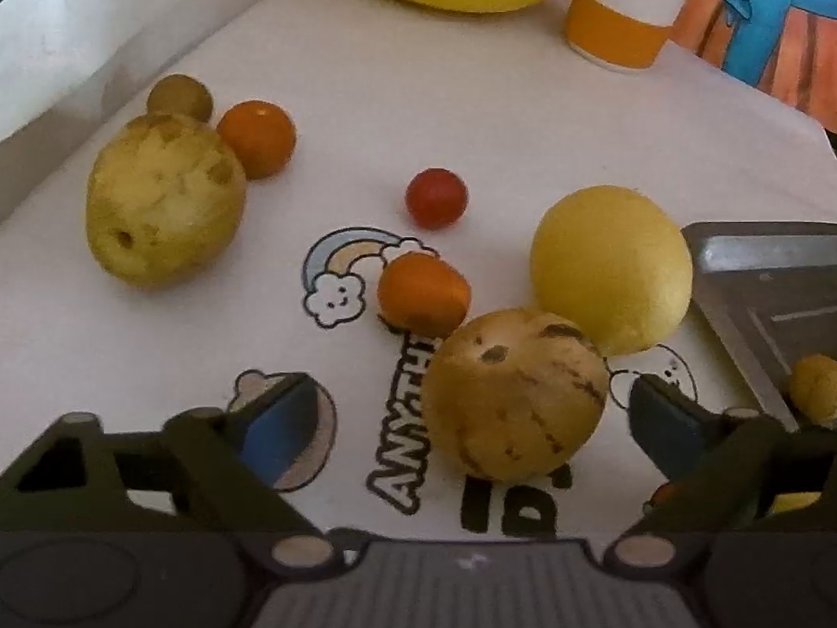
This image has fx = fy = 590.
Query: Which of the brownish round fruit near (514, 392) or the yellow round fruit near (610, 264) would a wiper moving downward from the image's top border reach sooner?
(A) the brownish round fruit
(B) the yellow round fruit
Result: (B) the yellow round fruit
Query: To slide the yellow round fruit near (610, 264) to the horizontal centre of the photo, which way should it move, right or left?
(A) left
(B) right
Result: (A) left
Query: If you pan a magnifier downward starting at the photo's top edge, which of the yellow round fruit near (610, 264) or the brownish round fruit near (514, 392) does it pass over first?
(A) the yellow round fruit
(B) the brownish round fruit
Result: (A) the yellow round fruit
Query: Splitting the picture with one vertical line so the yellow round fruit near (610, 264) and the small red fruit near (436, 197) land on different sides, which side gets the small red fruit near (436, 197): left or right?
(A) left
(B) right
Result: (A) left
Query: Could the robot's hand more easily wrap fully around the brownish round fruit near (514, 392) than around the small red fruit near (436, 197)?
(A) yes
(B) no
Result: (B) no
Query: If a lid made to fit the brownish round fruit near (514, 392) were put over the small red fruit near (436, 197), would it be too small?
(A) yes
(B) no
Result: (B) no
